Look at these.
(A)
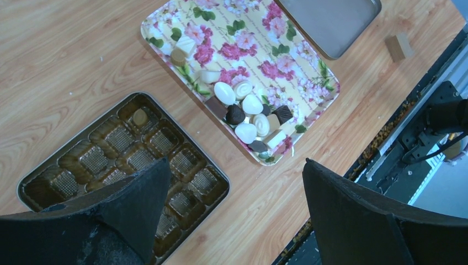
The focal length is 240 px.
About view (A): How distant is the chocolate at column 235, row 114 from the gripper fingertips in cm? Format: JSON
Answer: {"value_cm": 22.7}
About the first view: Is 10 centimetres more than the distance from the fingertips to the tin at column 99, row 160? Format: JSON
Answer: {"value": false}
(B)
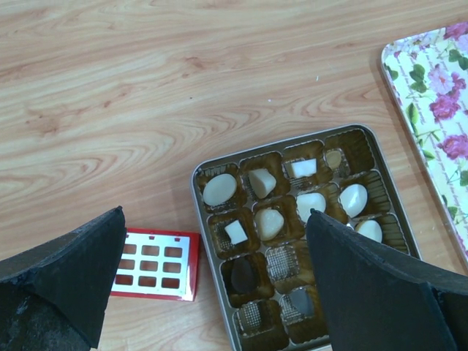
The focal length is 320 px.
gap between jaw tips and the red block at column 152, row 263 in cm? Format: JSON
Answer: {"value_cm": 17.2}
